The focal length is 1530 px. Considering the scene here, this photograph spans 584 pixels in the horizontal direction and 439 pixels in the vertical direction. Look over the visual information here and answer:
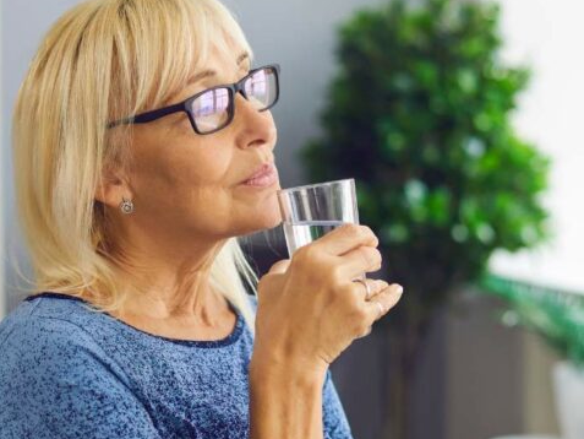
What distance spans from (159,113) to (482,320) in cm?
273

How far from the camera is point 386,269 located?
392 centimetres

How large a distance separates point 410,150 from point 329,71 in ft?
1.62

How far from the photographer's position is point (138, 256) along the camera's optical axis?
1.47 meters

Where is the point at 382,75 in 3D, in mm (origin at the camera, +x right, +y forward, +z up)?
(215, 3638, 341)

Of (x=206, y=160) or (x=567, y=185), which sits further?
(x=567, y=185)

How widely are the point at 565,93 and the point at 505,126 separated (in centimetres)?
45

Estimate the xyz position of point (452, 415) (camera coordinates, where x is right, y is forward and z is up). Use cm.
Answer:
(44, 420, -54)

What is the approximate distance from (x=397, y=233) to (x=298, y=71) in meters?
0.64

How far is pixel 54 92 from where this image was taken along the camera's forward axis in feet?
4.53

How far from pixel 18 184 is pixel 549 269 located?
2569 millimetres

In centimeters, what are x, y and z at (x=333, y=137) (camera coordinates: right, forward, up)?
(10, 373, 20)

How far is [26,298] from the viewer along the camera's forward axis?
1400 mm

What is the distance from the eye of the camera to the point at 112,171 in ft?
4.70

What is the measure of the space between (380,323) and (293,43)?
0.73 metres

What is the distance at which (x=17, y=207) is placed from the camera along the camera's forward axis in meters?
1.44

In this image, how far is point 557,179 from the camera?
3.98 metres

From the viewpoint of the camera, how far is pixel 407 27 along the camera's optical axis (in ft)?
11.8

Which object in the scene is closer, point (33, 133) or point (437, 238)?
point (33, 133)

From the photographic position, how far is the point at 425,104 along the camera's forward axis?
11.9 feet
